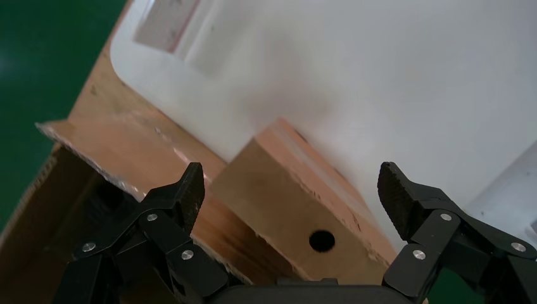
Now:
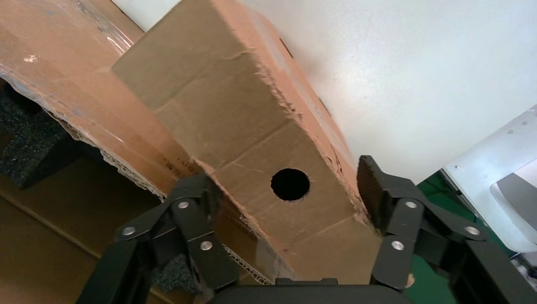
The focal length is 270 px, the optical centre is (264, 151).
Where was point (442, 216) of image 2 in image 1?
on the gripper
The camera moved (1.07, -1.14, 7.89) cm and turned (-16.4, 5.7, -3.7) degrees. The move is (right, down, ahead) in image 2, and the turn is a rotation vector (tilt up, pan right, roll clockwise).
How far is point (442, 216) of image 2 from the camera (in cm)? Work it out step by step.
In image 1: it moves with the camera, so can't triangulate
Estimated depth ≈ 10.6 cm
